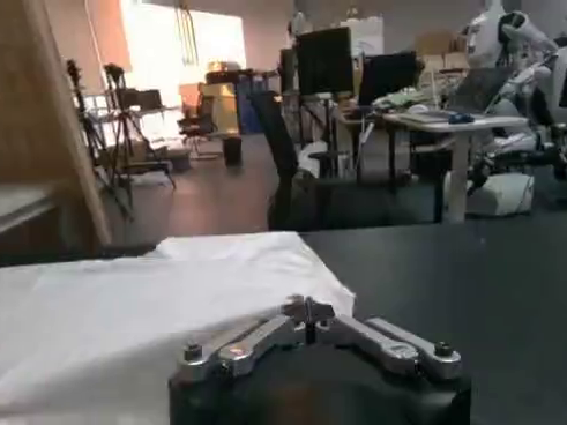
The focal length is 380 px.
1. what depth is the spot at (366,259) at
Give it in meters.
Close to 0.473 meters.
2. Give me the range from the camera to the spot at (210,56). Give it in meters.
Approximately 6.341 meters.
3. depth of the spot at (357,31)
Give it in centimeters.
Roughly 608.6 centimeters.
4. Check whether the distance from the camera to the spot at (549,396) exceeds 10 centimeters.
Yes
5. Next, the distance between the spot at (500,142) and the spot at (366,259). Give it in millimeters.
Around 1579 millimeters, point to point.
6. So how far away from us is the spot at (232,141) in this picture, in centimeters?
530.1 centimeters.
